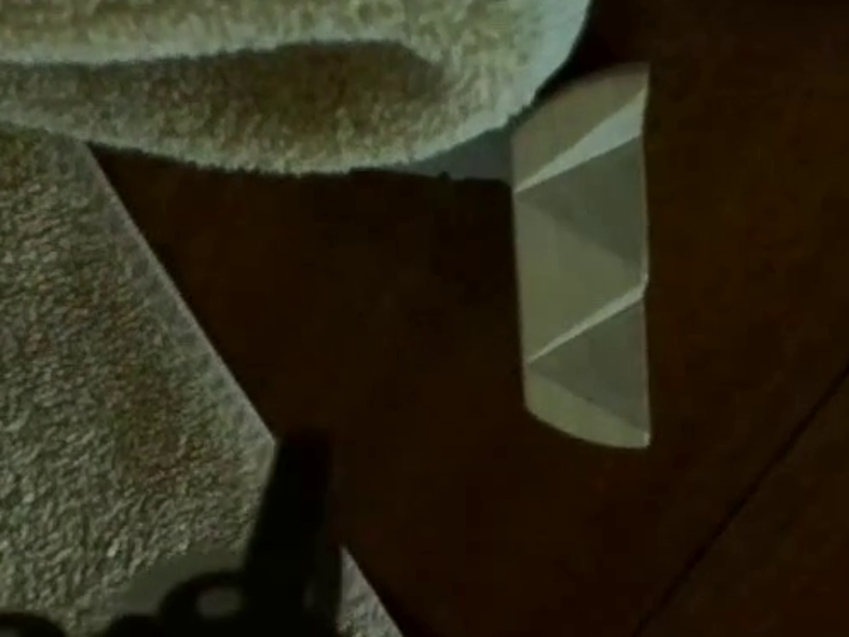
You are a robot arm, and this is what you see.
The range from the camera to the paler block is 219 mm.
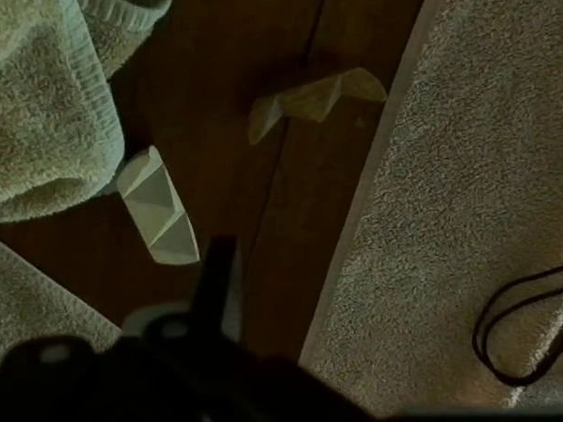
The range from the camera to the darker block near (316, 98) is 347 mm.
